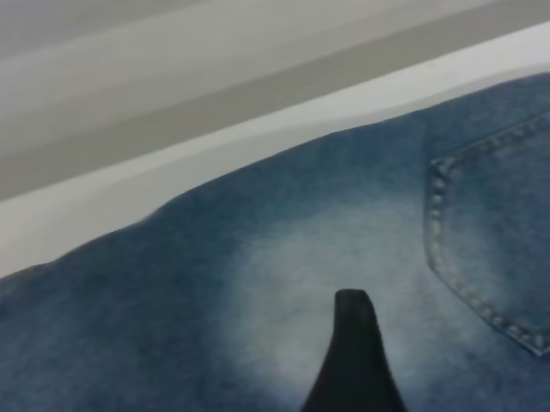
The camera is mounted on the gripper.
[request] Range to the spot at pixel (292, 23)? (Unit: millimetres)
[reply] About 330 millimetres from the camera.
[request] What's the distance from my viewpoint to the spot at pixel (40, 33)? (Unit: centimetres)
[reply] Depth: 28.6 centimetres.
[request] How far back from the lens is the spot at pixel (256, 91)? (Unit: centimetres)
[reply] Close to 32.5 centimetres.
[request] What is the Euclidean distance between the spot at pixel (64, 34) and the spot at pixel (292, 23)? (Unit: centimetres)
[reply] They're about 13.3 centimetres apart.
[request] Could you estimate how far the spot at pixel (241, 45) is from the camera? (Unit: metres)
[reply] Looks like 0.323 metres.
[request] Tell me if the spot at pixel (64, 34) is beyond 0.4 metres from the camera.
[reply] no
